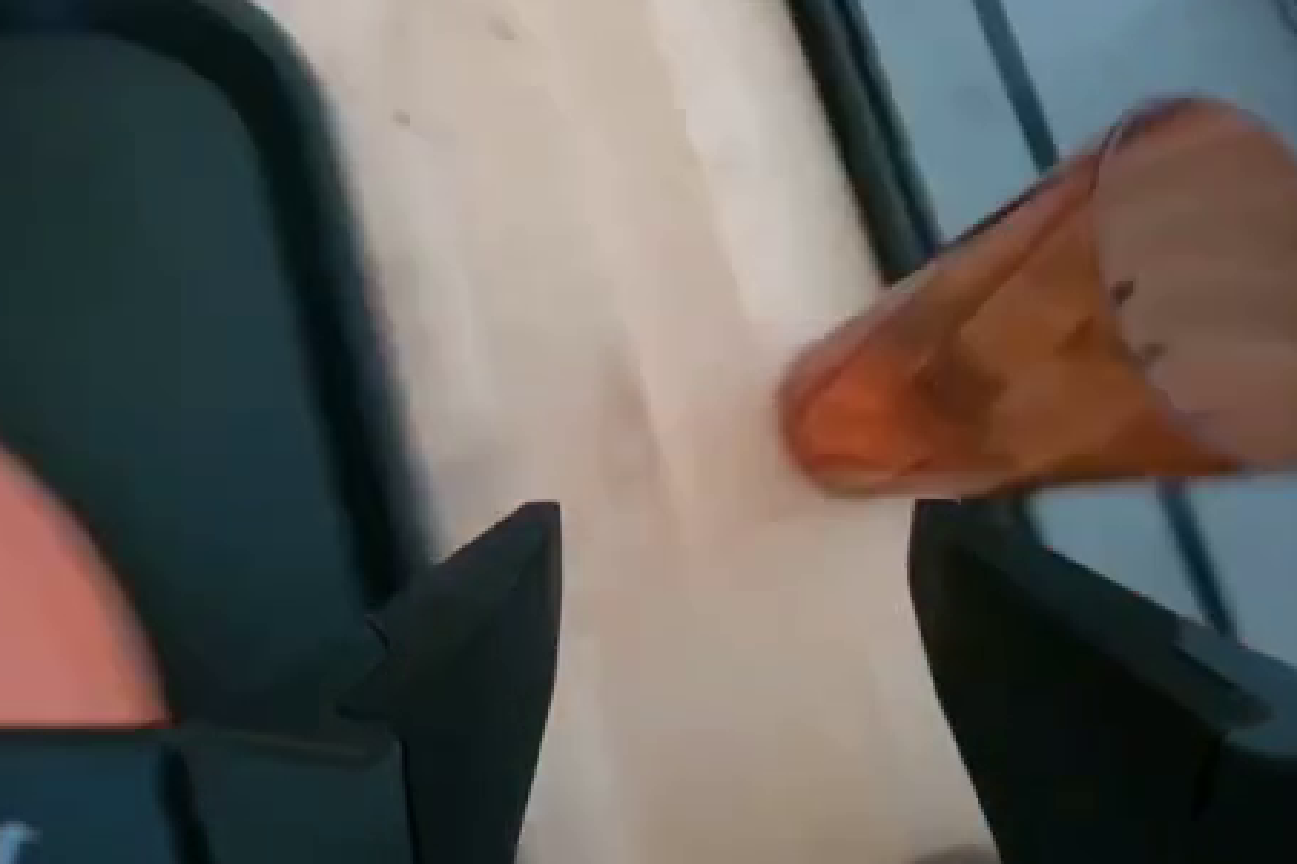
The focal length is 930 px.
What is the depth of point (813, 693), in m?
0.306
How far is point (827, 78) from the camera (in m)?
0.356
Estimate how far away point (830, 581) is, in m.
0.317
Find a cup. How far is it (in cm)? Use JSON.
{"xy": [1071, 314], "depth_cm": 20.7}
